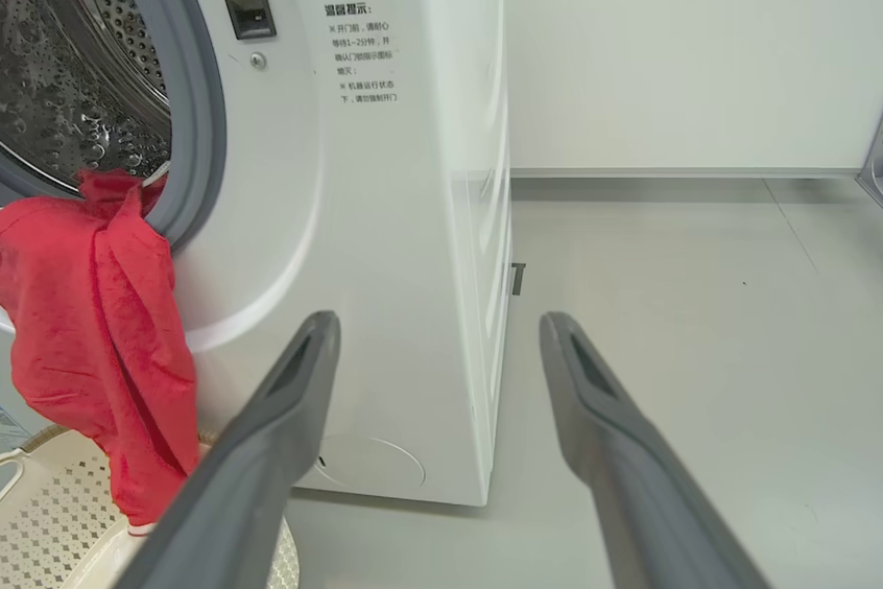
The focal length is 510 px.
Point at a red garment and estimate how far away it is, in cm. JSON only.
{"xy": [78, 263], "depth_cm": 31.7}
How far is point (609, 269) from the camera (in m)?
0.702
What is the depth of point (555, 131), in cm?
75.7
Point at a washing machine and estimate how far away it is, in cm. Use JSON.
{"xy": [240, 49], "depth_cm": 23.2}
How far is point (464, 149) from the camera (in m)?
0.278
